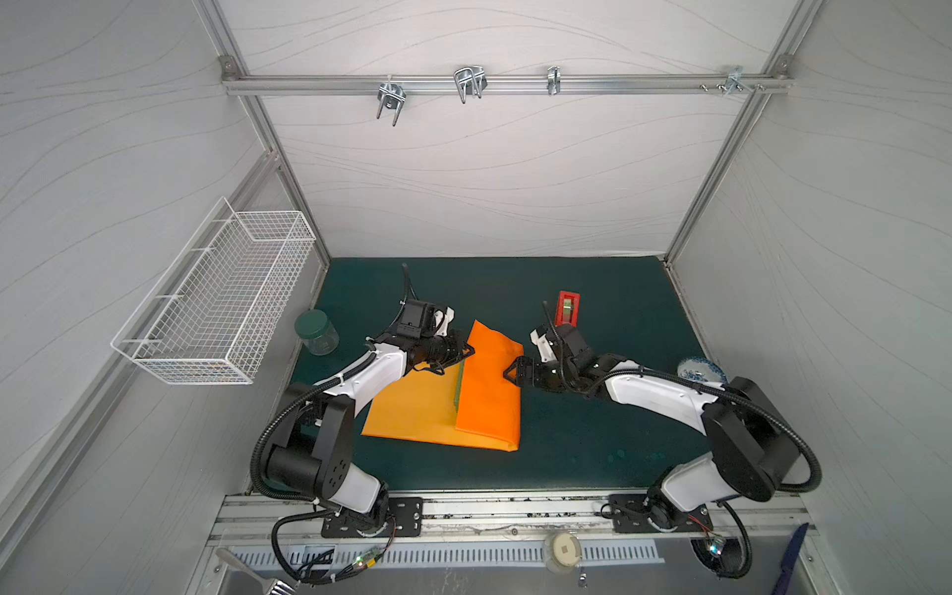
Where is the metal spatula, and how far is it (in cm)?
(272, 586), 67.0 cm
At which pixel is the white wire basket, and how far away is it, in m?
(217, 311), 0.706 m
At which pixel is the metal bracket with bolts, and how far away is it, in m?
(735, 83), 0.788 m
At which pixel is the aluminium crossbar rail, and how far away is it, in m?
(232, 85), 0.793 m
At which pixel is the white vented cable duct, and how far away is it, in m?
(275, 556), 0.677 m
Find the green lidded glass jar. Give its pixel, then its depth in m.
(314, 327), 0.931 m
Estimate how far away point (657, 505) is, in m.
0.66
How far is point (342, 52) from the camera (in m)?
0.80
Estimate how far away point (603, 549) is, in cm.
72.1
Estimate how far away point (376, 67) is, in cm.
81.8
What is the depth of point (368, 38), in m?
0.78
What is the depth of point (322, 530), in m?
0.73
